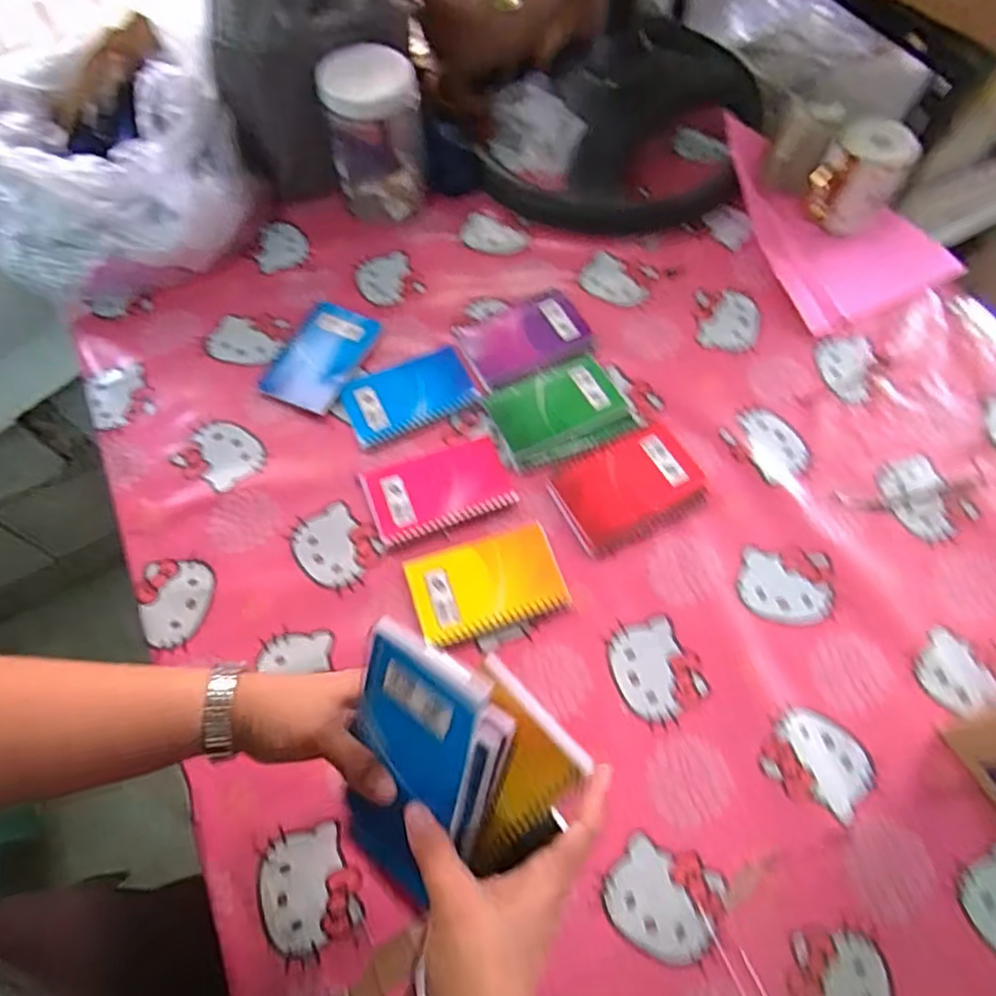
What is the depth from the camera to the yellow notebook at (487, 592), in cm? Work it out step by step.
Edge pixels: (413, 609), (557, 563)
Real span across the line of sight ≈ 13.5 cm
Apparent span = √((557 - 413)² + (609 - 563)²) = 151 px
Focal length ≈ 640 px
Depth = focal length × real span / apparent span = 640 × 13.5 / 151 = 57.2 cm
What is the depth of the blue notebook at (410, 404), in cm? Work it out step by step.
Edge pixels: (347, 419), (467, 370)
Real span across the line of sight ≈ 13.5 cm
Apparent span = √((467 - 347)² + (419 - 370)²) = 130 px
Depth = focal length × real span / apparent span = 640 × 13.5 / 130 = 66.5 cm
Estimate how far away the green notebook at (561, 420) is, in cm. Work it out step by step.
Edge pixels: (499, 452), (629, 400)
Real span across the line of sight ≈ 14.3 cm
Apparent span = √((629 - 499)² + (452 - 400)²) = 140 px
Depth = focal length × real span / apparent span = 640 × 14.3 / 140 = 65.4 cm
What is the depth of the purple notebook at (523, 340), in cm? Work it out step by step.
Edge pixels: (466, 363), (581, 315)
Real span across the line of sight ≈ 13.5 cm
Apparent span = √((581 - 466)² + (363 - 315)²) = 125 px
Depth = focal length × real span / apparent span = 640 × 13.5 / 125 = 69.1 cm
